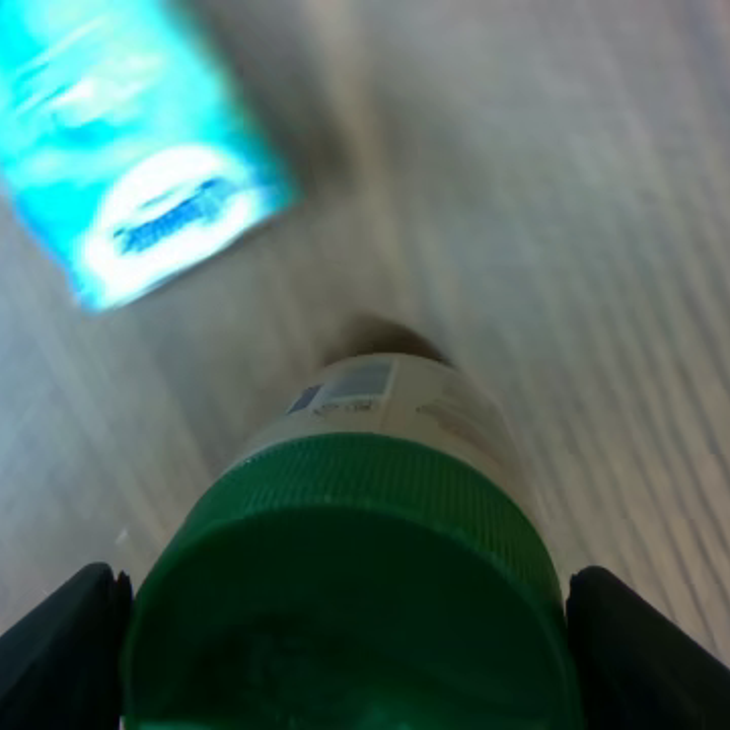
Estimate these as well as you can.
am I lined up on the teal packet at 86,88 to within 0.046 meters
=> No.
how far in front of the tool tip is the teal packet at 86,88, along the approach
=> About 77 millimeters.
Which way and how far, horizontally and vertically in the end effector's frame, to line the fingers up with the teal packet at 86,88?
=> Left 59 millimeters / up 67 millimeters.
